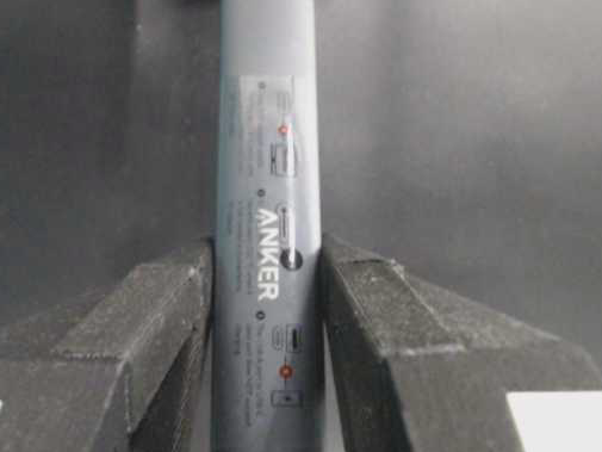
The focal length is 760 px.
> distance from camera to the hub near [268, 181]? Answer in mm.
The camera is 145 mm from the hub near [268, 181].
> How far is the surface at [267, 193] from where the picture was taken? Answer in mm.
That's 144 mm.
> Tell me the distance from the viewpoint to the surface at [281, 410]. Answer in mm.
Close to 136 mm.
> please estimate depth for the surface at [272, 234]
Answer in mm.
Around 142 mm.
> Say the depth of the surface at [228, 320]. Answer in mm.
That's 140 mm.
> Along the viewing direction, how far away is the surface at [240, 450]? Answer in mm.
Around 135 mm.
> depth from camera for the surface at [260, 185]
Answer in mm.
144 mm, roughly.
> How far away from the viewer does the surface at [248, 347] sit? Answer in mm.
About 138 mm.
